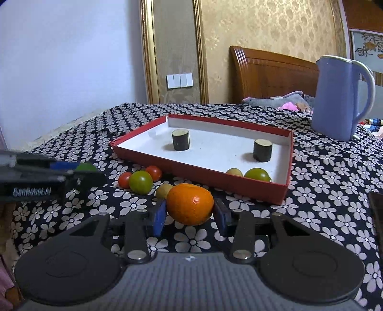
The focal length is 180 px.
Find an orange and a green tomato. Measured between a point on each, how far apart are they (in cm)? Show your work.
Orange: at (190, 203), depth ≈ 12.1 cm
Green tomato: at (258, 175), depth ≈ 21.5 cm
Difference in the image plane ≈ 8.6 cm
Depth difference = 21.5 − 12.1 = 9.4 cm
Total distance = √(difference in the image plane² + depth difference²) = √(8.6² + 9.4²) = 12.7 cm
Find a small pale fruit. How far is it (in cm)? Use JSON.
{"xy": [234, 171], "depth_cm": 23.2}
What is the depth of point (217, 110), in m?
0.619
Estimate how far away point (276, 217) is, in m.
0.080
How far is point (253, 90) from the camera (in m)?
1.192
